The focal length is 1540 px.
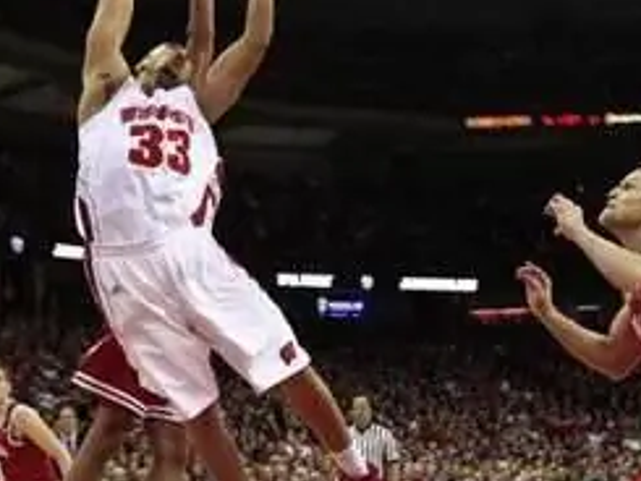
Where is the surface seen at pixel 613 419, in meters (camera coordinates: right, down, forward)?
(5.88, 3.60, 31.13)

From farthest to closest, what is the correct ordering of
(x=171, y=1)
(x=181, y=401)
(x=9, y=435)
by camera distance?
(x=171, y=1)
(x=9, y=435)
(x=181, y=401)

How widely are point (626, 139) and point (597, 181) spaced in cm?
189

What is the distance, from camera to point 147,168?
5.44m

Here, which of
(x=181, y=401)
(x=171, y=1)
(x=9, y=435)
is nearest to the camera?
(x=181, y=401)

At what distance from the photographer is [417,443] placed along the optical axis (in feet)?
88.0

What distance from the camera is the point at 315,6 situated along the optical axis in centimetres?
3455

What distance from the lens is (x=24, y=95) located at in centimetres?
3044

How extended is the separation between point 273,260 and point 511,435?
616 cm

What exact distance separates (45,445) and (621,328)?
15.0ft

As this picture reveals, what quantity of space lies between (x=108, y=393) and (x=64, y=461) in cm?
359

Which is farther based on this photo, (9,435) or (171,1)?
(171,1)

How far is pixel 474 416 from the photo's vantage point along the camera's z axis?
29.8 metres

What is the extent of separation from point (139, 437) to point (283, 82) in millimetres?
13627

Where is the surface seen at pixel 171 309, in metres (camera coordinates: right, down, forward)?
(-0.53, 0.25, 5.47)

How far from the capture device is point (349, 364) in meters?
31.5

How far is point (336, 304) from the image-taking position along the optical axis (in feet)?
112

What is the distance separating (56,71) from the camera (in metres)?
28.1

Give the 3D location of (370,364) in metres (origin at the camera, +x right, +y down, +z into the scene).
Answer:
(1.03, 2.58, 32.01)

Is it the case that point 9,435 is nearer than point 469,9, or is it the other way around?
point 9,435

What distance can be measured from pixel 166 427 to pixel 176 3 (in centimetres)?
2489

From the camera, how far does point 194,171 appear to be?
218 inches

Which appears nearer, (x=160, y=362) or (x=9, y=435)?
(x=160, y=362)
